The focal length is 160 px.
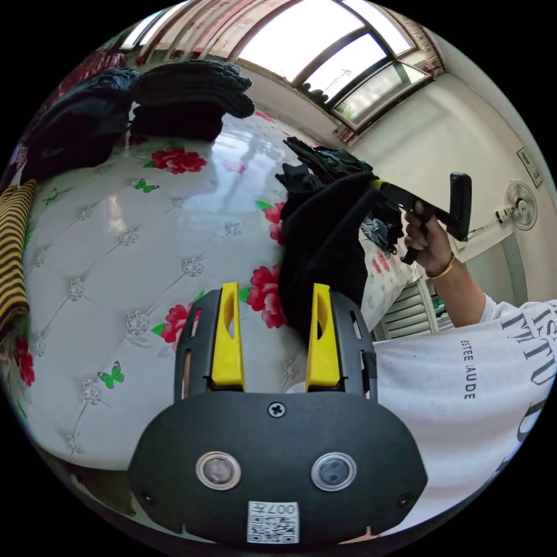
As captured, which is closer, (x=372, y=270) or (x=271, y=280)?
(x=271, y=280)

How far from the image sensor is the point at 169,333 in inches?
8.67

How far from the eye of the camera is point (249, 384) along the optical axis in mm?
255

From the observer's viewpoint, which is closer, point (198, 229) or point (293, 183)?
point (198, 229)

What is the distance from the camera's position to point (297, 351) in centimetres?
33.7

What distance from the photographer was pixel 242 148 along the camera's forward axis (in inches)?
22.84

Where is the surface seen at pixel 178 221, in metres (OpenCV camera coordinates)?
(-0.224, -0.132, 0.299)

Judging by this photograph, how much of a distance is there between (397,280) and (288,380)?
3.679 ft

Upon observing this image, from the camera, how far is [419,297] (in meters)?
1.636

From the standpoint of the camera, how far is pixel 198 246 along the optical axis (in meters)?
0.307

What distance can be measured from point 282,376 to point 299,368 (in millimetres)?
45

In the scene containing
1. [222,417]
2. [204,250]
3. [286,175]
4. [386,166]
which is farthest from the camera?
[386,166]

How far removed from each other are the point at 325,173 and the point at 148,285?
1136 mm

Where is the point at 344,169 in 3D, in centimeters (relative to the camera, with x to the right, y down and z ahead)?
(44.8, -81.0, 94.7)

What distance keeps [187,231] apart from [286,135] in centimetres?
142.0

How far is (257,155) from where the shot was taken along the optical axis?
2.024 feet

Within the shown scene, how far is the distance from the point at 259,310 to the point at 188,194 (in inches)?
13.28

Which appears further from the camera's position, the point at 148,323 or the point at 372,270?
the point at 372,270

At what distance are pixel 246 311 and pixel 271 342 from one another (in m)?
0.079

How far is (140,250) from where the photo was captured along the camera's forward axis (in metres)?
0.233

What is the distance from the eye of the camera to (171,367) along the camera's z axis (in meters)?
0.200

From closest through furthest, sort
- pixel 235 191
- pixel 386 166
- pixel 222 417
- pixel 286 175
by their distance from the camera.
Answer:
pixel 222 417 < pixel 235 191 < pixel 286 175 < pixel 386 166

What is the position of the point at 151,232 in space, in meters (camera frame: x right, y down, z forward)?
(-0.260, -0.100, 0.255)
